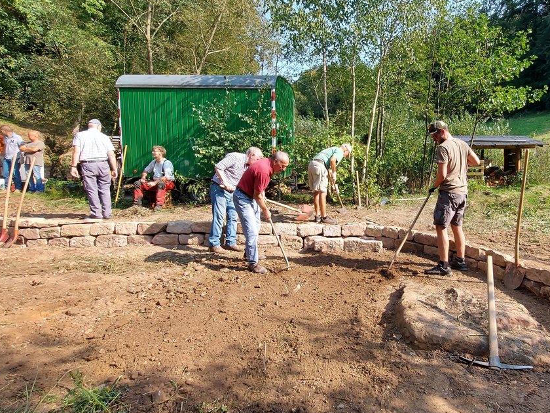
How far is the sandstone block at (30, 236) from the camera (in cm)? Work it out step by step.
Edge pixels: (18, 236), (39, 232)
Physical span ≈ 32.6 cm
Apparent span = √((39 − 18)² + (236 − 232)²) = 21 px
Focal length ≈ 360 px
Depth = focal length × physical span / apparent span = 360 × 32.6 / 21 = 558.9 cm
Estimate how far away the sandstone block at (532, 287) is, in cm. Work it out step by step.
Edge pixels: (521, 285), (540, 292)
Physical span ≈ 21.1 cm
Apparent span = √((540 − 521)² + (292 − 285)²) = 20 px
Depth = focal length × physical span / apparent span = 360 × 21.1 / 20 = 379.8 cm
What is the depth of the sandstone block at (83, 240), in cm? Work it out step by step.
Edge pixels: (69, 242), (94, 240)
Physical span ≈ 37.9 cm
Apparent span = √((94 − 69)² + (242 − 240)²) = 25 px
Depth = focal length × physical span / apparent span = 360 × 37.9 / 25 = 545.8 cm
